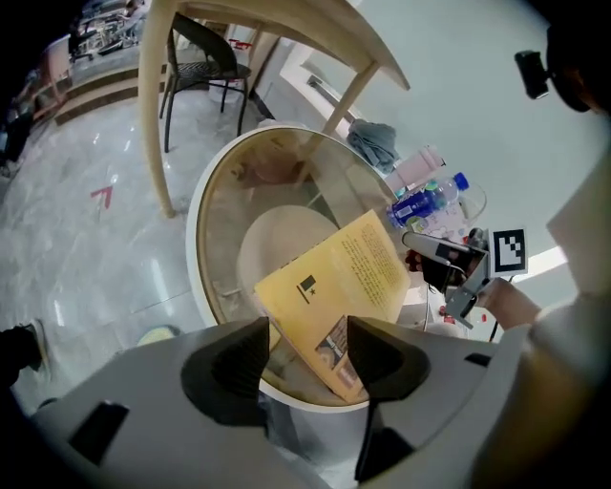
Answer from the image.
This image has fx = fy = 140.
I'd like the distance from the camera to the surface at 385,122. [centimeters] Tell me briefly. About 56.6 cm from the camera.
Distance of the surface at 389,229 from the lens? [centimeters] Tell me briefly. Maybe 34.1 cm.
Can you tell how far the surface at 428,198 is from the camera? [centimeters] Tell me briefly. Maybe 26.2 cm.
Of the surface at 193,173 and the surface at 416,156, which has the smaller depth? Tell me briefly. I'd say the surface at 416,156.
